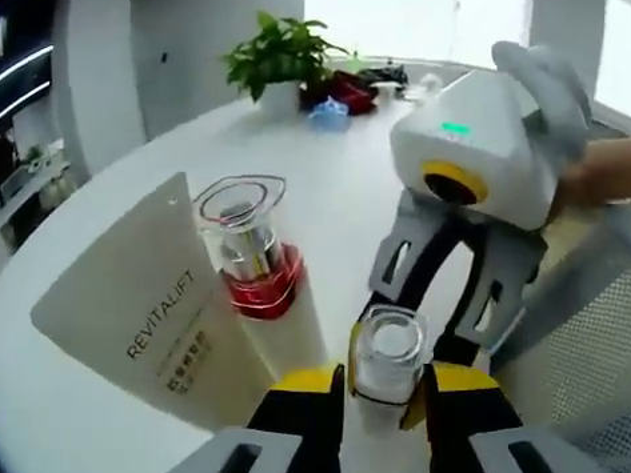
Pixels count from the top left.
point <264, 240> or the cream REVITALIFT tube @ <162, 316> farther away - point <264, 240>
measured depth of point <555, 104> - 2.4 inches
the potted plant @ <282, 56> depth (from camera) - 27.3 inches
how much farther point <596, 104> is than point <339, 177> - 28.4 inches
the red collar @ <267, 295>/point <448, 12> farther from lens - point <448, 12>
